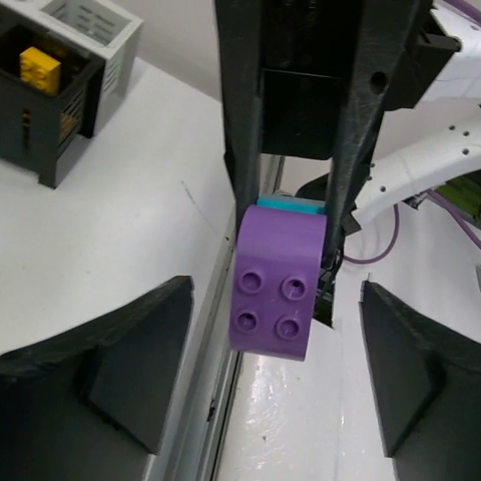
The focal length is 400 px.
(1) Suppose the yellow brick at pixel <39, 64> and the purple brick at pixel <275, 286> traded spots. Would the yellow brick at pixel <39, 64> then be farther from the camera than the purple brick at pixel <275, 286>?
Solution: No.
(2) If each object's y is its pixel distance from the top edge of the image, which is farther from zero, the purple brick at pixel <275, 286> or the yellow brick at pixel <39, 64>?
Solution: The purple brick.
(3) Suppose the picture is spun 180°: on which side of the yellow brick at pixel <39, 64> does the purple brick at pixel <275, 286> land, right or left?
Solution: Left.
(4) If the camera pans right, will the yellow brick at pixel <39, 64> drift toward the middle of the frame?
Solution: No.
